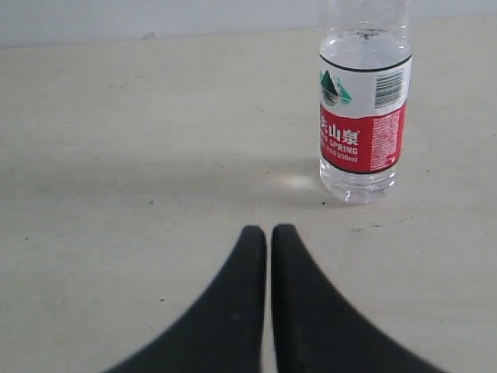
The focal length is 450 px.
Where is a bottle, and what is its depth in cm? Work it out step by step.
Location: (365, 44)
Endpoints: (320, 70), (410, 70)
Span in the image = 410 − 320 = 90 px
Physical span ≈ 6.2 cm
Distance = focal length × physical span ÷ span in the image = 450 × 6.2 ÷ 90 = 31.0 cm
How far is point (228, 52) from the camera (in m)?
0.621
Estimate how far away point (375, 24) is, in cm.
29.5
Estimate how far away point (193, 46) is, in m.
0.649
